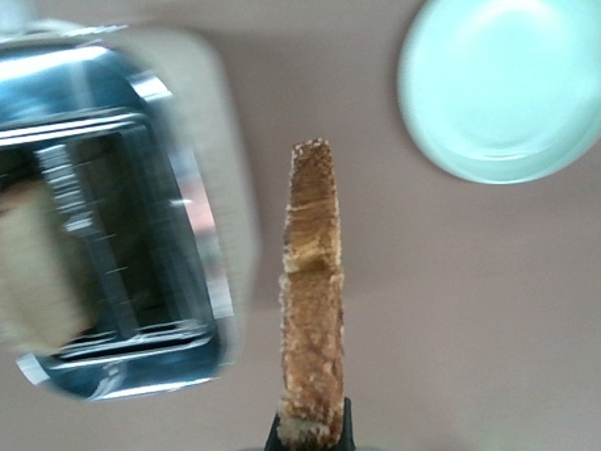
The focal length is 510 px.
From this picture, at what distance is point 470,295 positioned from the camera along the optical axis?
0.551m

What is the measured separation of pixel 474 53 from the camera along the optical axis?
0.447 m

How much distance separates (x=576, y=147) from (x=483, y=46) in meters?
0.135

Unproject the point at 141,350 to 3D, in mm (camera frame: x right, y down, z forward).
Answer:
(-111, 88, 368)

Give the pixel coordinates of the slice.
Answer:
(314, 295)

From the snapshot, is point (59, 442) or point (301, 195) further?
point (59, 442)

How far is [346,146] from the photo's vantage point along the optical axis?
1.613 ft

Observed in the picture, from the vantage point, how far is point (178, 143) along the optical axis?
312 millimetres

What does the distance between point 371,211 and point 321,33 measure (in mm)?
176

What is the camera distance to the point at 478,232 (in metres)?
0.522

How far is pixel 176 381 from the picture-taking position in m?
0.382

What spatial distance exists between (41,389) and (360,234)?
412 mm

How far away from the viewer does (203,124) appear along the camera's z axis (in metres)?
0.356

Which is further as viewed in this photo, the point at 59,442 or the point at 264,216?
the point at 59,442

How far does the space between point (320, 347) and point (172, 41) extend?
31.2cm

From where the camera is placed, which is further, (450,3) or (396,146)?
(396,146)

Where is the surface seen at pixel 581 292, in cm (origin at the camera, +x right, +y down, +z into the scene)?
(31.9, 7.6, 54.8)

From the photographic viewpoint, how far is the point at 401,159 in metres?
0.495
